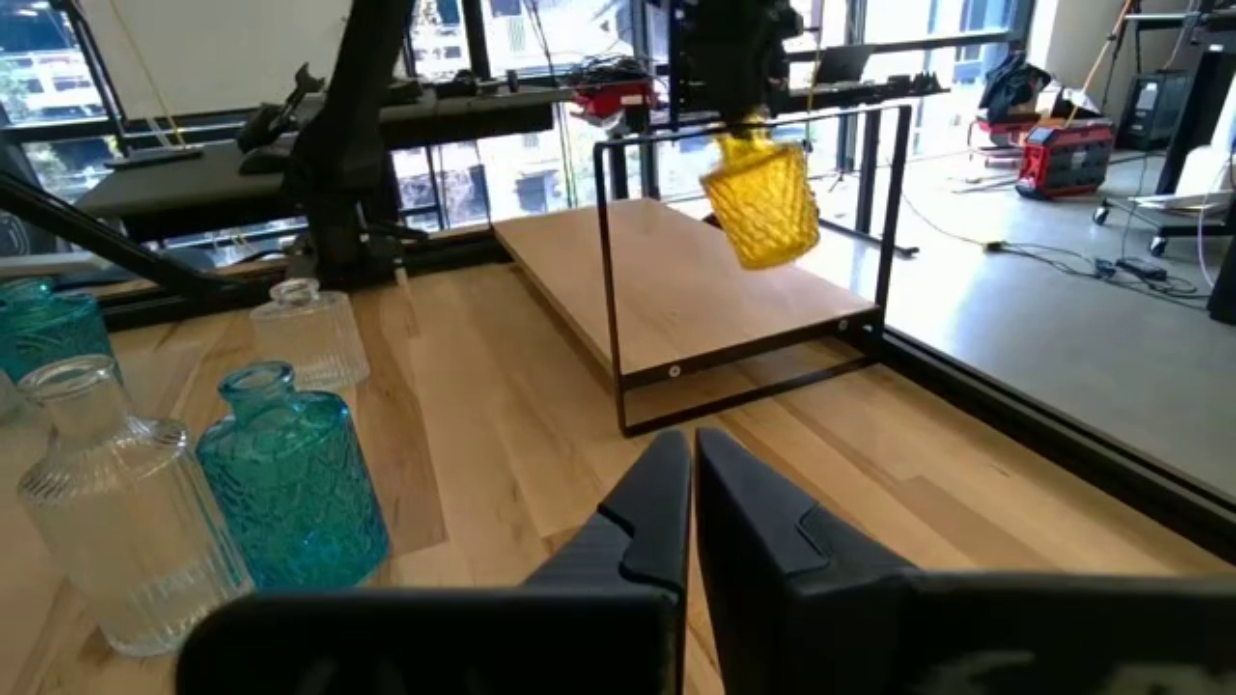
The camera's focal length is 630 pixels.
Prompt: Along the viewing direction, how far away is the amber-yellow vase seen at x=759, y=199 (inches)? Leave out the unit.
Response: 16.9

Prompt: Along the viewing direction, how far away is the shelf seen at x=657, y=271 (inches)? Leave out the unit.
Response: 21.0

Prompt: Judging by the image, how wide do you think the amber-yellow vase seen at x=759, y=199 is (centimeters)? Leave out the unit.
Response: 6.5

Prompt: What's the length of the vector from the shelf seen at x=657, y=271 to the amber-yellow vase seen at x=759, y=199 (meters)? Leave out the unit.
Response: 0.129

